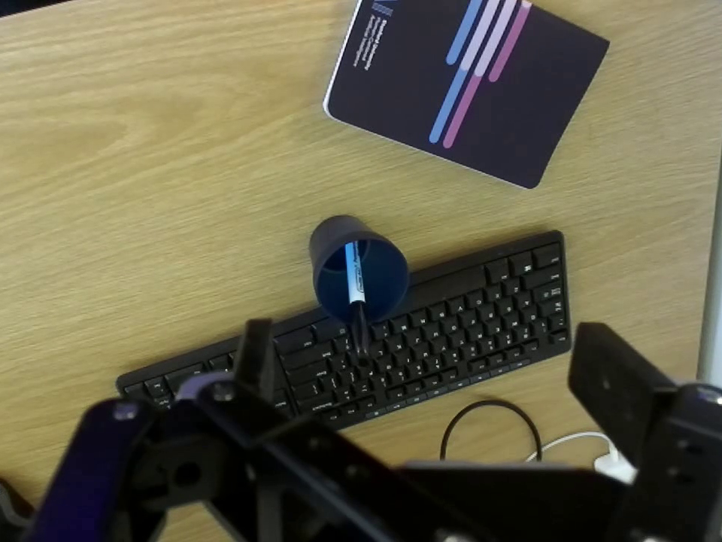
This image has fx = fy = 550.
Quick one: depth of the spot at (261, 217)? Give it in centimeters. 48.8 centimeters
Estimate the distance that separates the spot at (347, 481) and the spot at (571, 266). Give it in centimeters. 56.1 centimeters
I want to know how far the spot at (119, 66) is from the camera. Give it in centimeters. 40.9 centimeters
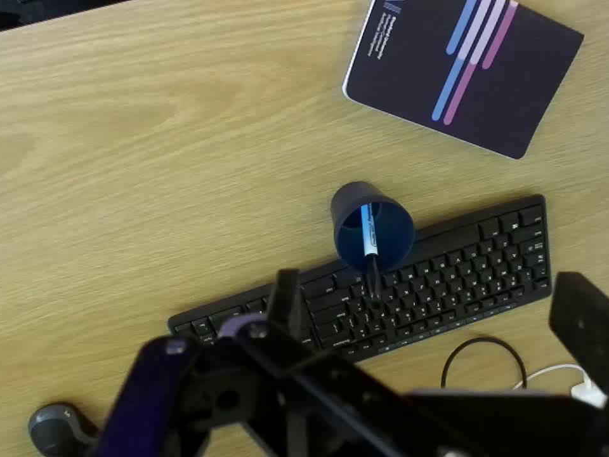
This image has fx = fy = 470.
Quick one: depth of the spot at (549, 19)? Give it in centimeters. 44.3 centimeters
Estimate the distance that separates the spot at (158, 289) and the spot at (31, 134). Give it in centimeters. 19.6 centimeters
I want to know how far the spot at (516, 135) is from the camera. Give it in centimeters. 49.0 centimeters
